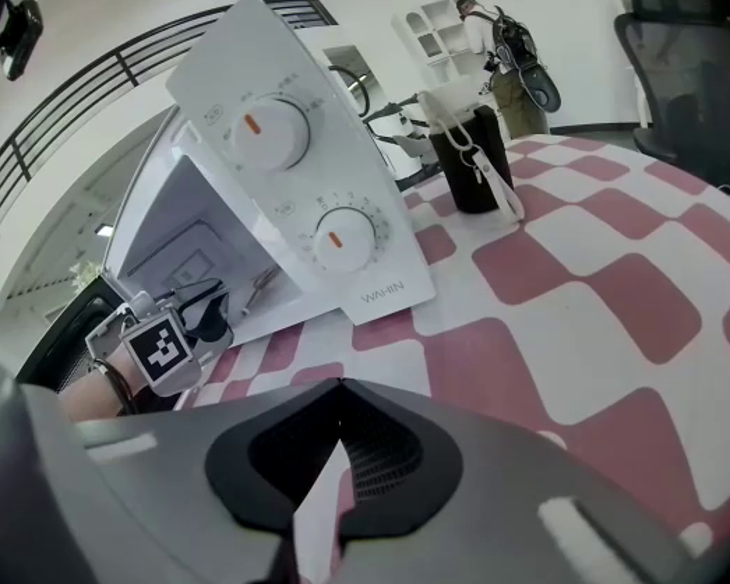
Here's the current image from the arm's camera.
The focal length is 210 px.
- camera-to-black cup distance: 18.6 centimetres.
